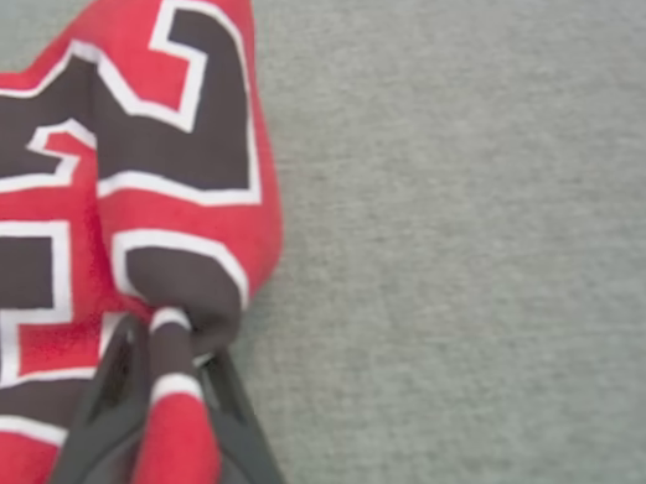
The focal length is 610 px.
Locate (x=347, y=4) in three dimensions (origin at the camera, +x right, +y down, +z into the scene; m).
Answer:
(0.006, -0.070, 0.193)

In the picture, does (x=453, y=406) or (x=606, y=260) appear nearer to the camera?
(x=453, y=406)

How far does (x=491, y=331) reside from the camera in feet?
0.400

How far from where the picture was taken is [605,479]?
10.6cm

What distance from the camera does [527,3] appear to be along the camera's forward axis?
19.8 centimetres

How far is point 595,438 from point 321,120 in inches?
3.54

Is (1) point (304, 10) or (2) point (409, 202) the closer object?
(2) point (409, 202)

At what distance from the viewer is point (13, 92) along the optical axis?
5.08 inches

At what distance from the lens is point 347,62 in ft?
0.565

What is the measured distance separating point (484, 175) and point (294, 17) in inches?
3.06

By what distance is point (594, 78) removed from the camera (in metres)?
0.175

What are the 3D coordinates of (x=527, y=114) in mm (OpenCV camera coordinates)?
(47, -30, 163)

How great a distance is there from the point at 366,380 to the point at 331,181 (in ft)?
0.163

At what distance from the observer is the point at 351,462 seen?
10.3 cm

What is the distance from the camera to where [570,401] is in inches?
4.51

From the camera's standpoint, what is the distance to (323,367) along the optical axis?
0.370 ft

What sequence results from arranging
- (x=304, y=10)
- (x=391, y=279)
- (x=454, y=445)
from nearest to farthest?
(x=454, y=445)
(x=391, y=279)
(x=304, y=10)

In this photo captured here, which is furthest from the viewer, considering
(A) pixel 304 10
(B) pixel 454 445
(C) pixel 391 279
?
(A) pixel 304 10

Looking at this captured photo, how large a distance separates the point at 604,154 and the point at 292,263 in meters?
0.077

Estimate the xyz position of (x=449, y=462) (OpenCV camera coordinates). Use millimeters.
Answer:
(20, 37, 105)

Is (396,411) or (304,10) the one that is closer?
(396,411)

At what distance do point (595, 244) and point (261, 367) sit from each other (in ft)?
0.240

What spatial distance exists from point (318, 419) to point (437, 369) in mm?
24
